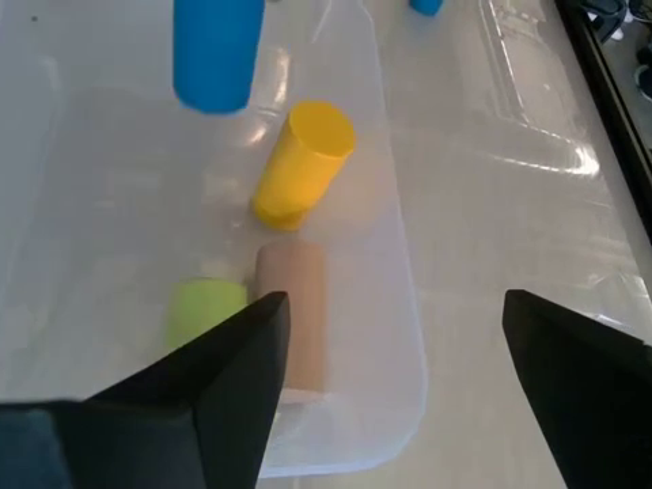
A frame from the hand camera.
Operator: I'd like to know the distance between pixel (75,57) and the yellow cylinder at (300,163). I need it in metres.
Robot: Roughly 0.147 m.
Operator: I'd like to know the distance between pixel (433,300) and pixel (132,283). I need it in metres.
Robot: Roughly 0.149 m.
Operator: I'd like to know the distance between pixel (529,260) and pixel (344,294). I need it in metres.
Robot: Roughly 0.134 m.
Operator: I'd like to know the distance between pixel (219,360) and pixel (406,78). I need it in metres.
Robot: Roughly 0.298 m.
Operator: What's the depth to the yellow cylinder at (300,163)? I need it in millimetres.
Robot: Roughly 180 mm.
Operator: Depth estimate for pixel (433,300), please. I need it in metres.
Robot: Roughly 0.237 m.
